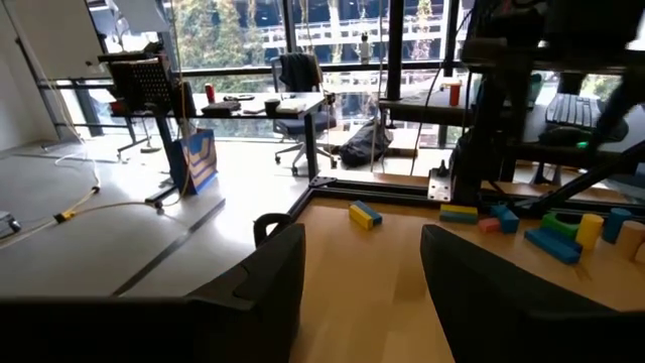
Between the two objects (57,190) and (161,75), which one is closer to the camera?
(161,75)

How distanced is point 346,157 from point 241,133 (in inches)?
51.56

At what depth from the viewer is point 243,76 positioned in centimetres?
361.7

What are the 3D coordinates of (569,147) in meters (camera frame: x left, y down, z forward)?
(-0.651, -0.099, 0.860)

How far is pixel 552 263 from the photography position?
1.825ft

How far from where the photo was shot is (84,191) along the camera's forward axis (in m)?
3.055

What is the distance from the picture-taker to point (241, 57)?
355.1 centimetres

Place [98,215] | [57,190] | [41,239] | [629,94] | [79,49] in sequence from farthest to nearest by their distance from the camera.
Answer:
[79,49], [57,190], [98,215], [41,239], [629,94]

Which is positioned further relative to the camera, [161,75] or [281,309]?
[161,75]

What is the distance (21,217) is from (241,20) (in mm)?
2673

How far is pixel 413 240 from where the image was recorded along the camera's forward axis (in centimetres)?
64.2

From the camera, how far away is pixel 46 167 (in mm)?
3667

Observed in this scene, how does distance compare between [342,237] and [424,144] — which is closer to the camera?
[342,237]

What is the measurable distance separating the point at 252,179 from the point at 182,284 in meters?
1.431

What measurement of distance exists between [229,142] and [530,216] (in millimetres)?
3570

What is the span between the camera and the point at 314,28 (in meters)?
3.314

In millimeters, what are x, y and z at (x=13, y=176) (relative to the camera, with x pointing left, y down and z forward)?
(3342, -83, 3460)

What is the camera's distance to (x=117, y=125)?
4.126 m

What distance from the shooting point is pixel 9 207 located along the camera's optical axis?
2.829 metres

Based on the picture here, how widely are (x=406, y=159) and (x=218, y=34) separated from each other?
7.911ft

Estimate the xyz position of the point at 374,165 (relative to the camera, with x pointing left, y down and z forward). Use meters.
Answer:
(-0.470, -0.181, 3.142)

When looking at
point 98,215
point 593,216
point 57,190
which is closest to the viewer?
point 593,216

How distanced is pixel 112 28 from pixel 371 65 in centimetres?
278.0
